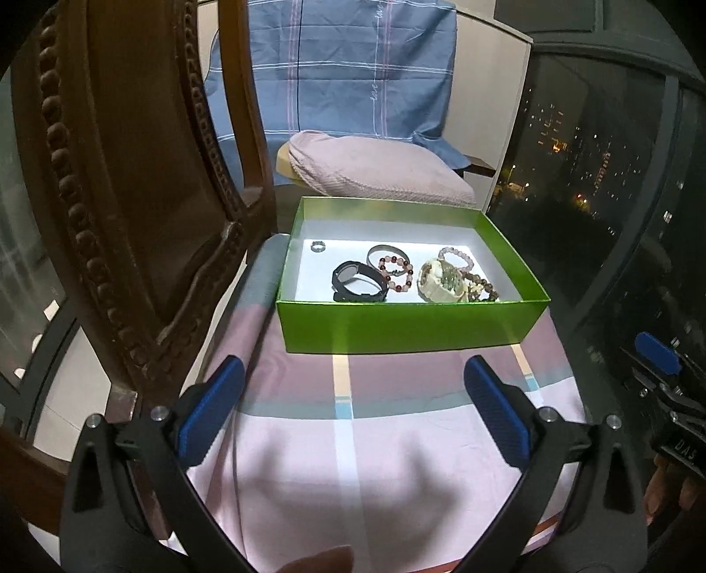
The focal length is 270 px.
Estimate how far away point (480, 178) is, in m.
1.112
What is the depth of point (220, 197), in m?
0.218
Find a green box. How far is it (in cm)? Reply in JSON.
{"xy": [320, 325], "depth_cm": 22.7}
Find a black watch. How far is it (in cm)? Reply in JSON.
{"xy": [344, 273], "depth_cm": 31.9}
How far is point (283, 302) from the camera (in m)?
0.208
